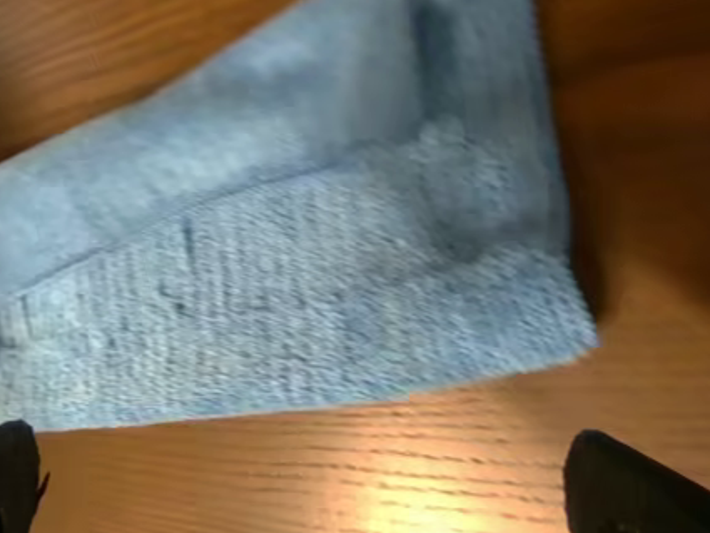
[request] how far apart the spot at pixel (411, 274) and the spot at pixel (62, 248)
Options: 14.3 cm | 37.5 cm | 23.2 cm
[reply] 14.3 cm
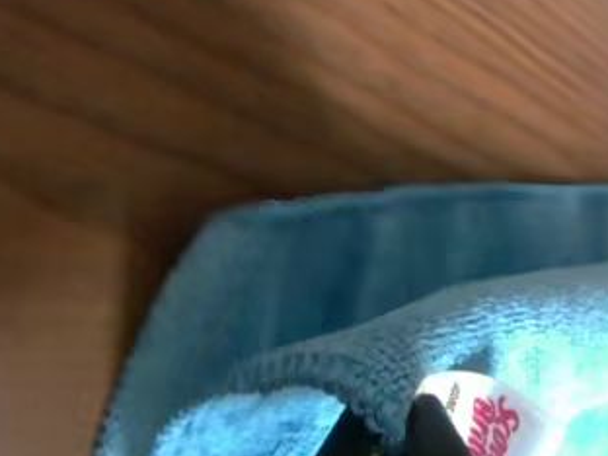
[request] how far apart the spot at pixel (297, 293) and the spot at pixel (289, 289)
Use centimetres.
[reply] 0.3 cm
